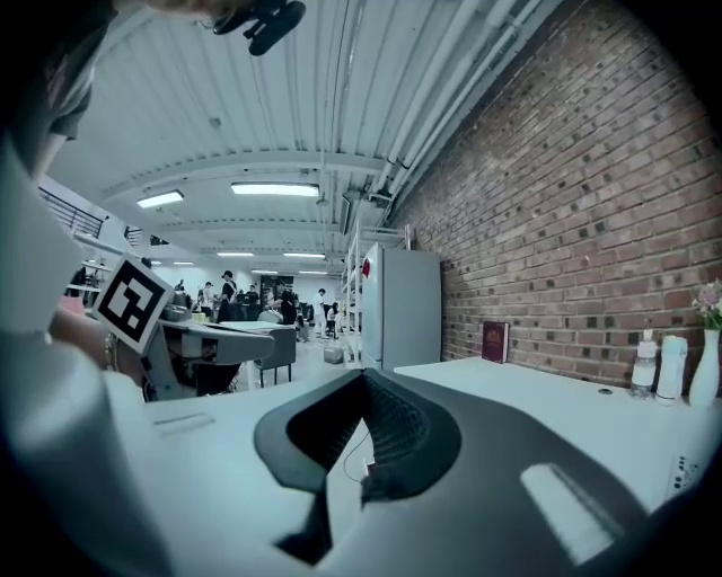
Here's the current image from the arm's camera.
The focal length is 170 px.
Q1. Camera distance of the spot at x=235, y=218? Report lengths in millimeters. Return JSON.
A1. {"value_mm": 3013}

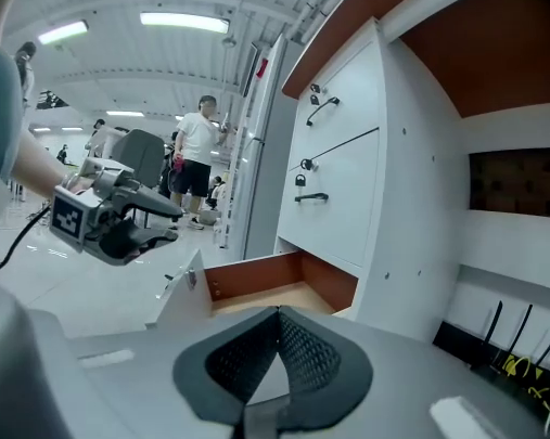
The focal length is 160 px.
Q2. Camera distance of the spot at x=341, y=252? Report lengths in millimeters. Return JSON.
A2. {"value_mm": 208}

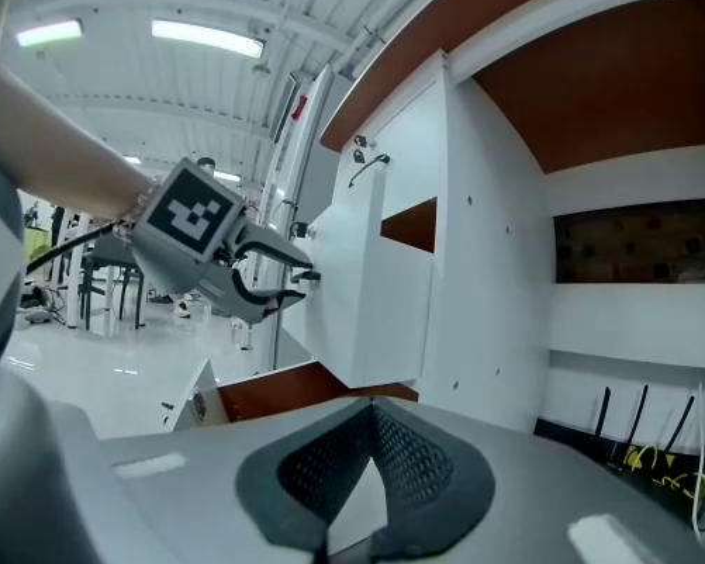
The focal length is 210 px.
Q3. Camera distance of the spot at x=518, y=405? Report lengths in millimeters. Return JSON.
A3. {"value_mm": 259}

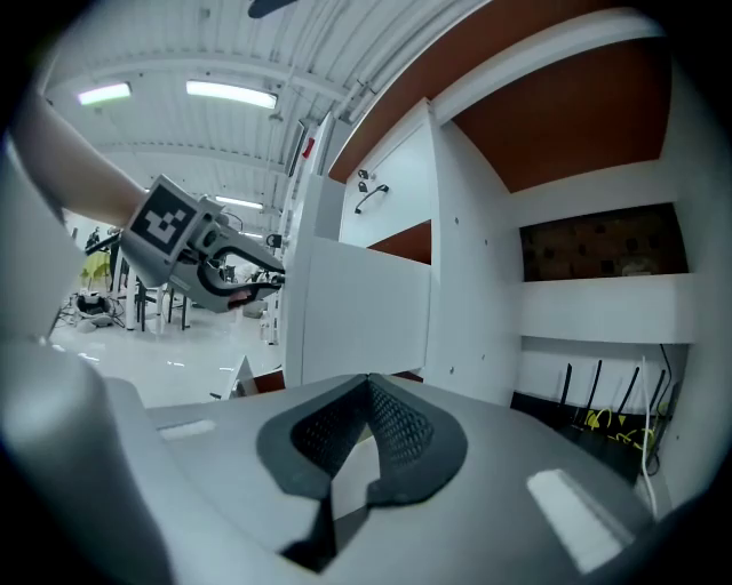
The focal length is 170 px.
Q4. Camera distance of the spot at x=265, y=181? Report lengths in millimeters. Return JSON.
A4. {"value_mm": 2908}

